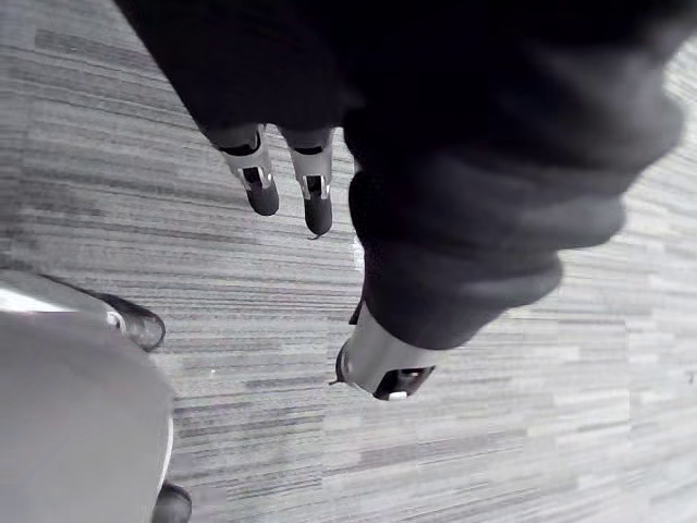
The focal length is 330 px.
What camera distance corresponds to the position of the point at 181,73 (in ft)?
0.27

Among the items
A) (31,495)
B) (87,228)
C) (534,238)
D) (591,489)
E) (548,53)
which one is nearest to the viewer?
(548,53)

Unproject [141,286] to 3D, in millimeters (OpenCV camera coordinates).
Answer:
(-334, 20, 509)

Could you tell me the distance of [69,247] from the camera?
47.3 centimetres

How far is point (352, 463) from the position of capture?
0.64 meters

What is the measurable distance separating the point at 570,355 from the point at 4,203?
121.3 centimetres

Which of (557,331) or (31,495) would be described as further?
(557,331)

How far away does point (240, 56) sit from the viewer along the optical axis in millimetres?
74

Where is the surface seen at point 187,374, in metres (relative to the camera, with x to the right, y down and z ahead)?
(-0.273, 0.163, 0.532)

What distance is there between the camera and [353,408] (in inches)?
25.44

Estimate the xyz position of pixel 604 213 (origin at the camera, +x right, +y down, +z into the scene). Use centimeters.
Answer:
(5.2, -1.3, 6.9)

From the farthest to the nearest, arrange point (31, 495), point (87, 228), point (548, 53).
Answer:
point (87, 228) → point (31, 495) → point (548, 53)

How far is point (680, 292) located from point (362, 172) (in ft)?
5.26

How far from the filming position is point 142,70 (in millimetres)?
513

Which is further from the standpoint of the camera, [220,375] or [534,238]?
[220,375]

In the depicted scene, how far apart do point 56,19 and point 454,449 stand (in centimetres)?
105.0

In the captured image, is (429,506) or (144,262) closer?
(144,262)

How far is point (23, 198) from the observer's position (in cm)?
45.3

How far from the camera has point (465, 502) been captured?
2.446 ft

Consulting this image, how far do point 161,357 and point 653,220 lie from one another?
1.50 metres

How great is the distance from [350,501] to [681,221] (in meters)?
1.48

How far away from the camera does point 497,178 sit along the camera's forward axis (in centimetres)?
6.2

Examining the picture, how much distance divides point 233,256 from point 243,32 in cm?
53.4
